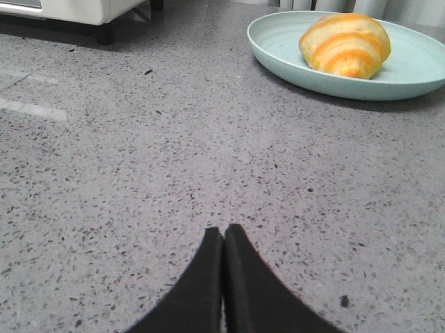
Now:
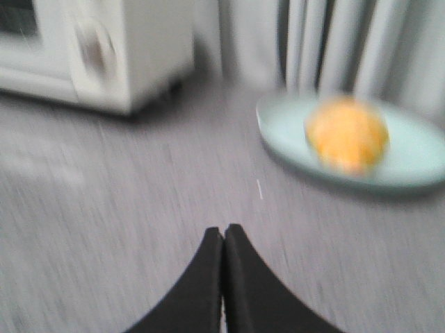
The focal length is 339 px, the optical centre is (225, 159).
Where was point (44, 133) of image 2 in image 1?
[11, 54]
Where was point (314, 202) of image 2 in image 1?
[308, 112]
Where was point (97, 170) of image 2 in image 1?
[73, 89]
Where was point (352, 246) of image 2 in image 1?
[347, 152]
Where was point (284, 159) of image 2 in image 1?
[276, 70]
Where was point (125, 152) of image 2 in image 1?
[102, 70]
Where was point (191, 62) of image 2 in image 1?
out of view
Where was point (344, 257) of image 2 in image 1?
[339, 163]
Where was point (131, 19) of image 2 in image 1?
out of view
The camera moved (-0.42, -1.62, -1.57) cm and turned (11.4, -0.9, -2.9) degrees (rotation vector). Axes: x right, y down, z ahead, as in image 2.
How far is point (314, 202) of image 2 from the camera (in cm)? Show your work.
Same point in image 1: (308, 112)
Lens distortion: small
Corrected for the turn = (308, 112) rotated by (-11.4, 0.9, 2.9) degrees = (314, 184)
Parallax in y = 184 - 202 = -18 px
Pixels from centre = 184 - 159 = 25 px
Depth = (focal length · move down - pixels from centre · move ahead) / parallax = (339 · (-1.62) - 25 · (-1.57)) / (-18) = (-549.18 - (-39.25)) / (-18) = -509.93 / (-18) = 28.3 cm
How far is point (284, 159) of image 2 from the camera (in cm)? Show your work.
Same point in image 1: (276, 70)
Lens distortion: small
Corrected for the turn = (276, 70) rotated by (-11.4, 0.9, 2.9) degrees = (282, 142)
Parallax in y = 142 - 159 = -17 px
Pixels from centre = 142 - 159 = -17 px
Depth = (focal length · move down - pixels from centre · move ahead) / parallax = (339 · (-1.62) - (-17) · (-1.57)) / (-17) = (-549.18 - 26.69) / (-17) = -575.87 / (-17) = 33.9 cm
